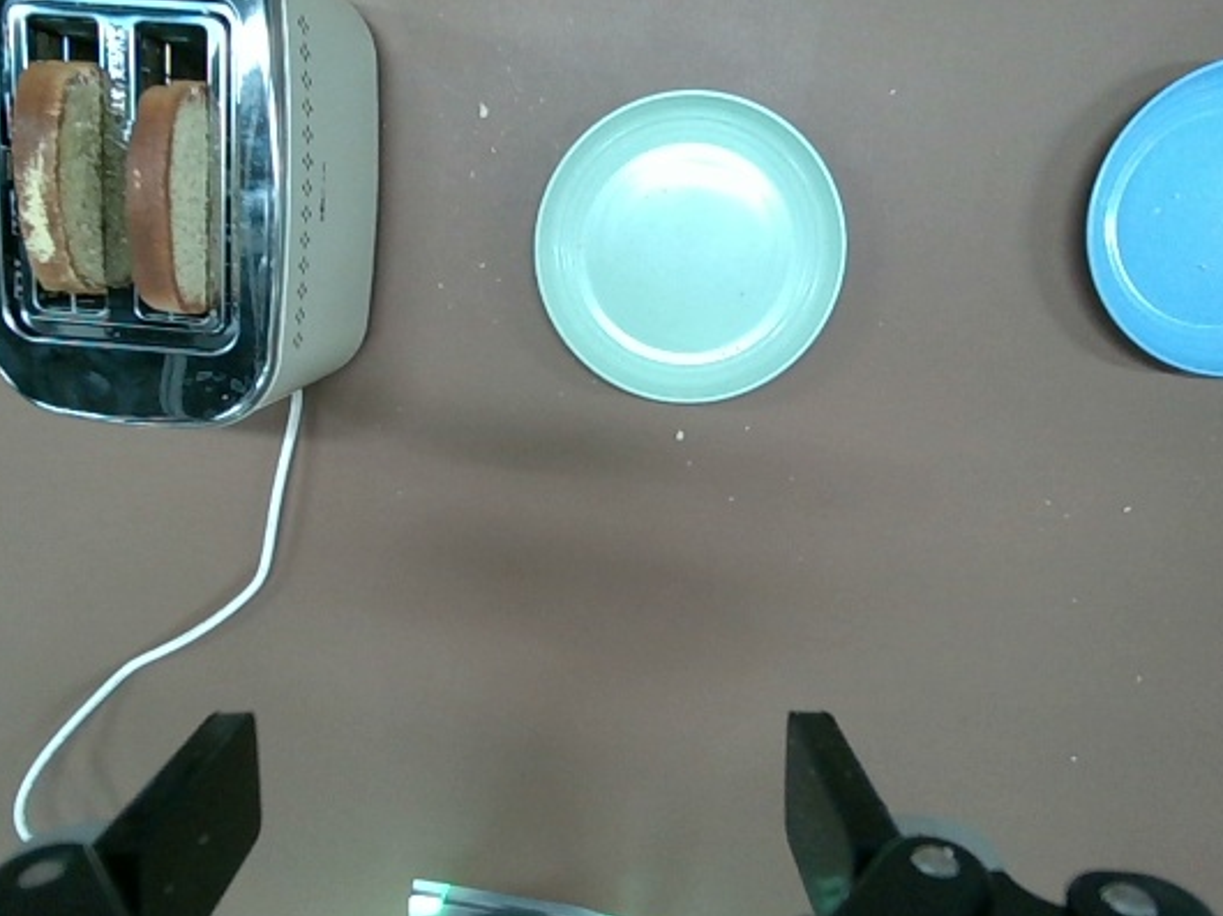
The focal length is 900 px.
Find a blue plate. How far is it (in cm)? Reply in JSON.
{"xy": [1203, 197], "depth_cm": 56.4}
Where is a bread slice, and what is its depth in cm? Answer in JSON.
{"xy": [171, 146], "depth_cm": 38.5}
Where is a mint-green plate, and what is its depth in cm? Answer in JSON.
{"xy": [691, 238], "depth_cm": 58.7}
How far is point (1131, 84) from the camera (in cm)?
56.1
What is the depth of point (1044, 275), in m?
0.587
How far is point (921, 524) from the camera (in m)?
0.624
